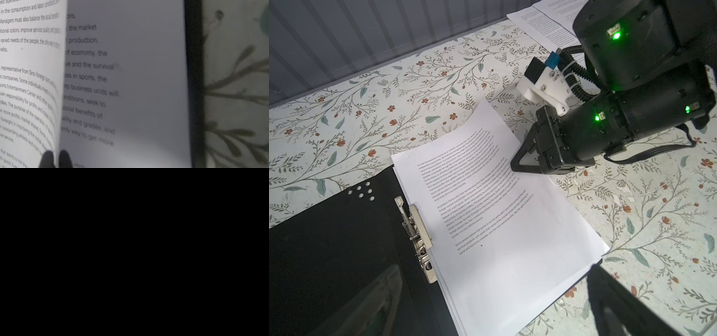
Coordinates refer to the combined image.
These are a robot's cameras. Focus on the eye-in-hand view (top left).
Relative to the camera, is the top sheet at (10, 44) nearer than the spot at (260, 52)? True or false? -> False
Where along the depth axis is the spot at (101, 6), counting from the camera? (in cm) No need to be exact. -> About 11 cm
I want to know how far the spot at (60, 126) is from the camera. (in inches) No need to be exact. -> About 6 in
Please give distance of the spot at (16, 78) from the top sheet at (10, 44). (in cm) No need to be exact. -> About 2 cm
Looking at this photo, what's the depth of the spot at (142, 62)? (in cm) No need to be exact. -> About 11 cm
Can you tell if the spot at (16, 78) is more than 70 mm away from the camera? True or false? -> True
